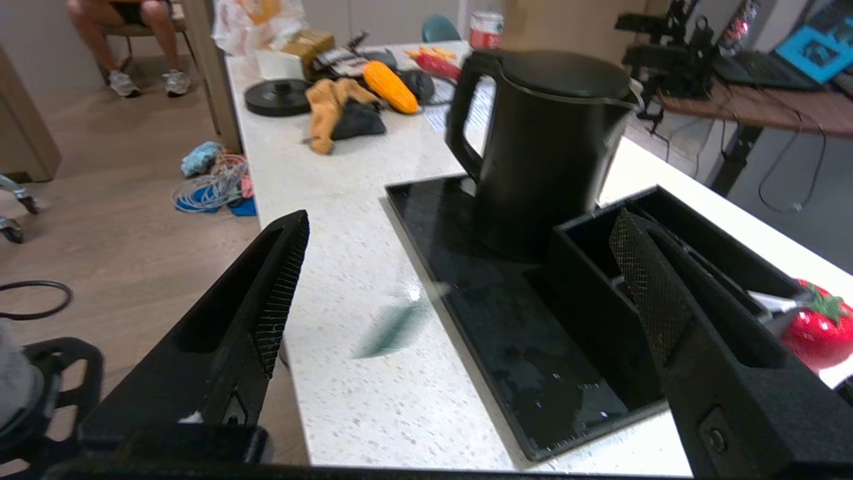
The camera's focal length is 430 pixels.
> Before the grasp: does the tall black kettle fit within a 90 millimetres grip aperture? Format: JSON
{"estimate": false}
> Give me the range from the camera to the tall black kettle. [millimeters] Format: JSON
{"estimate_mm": 420}
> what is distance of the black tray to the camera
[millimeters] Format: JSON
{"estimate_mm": 431}
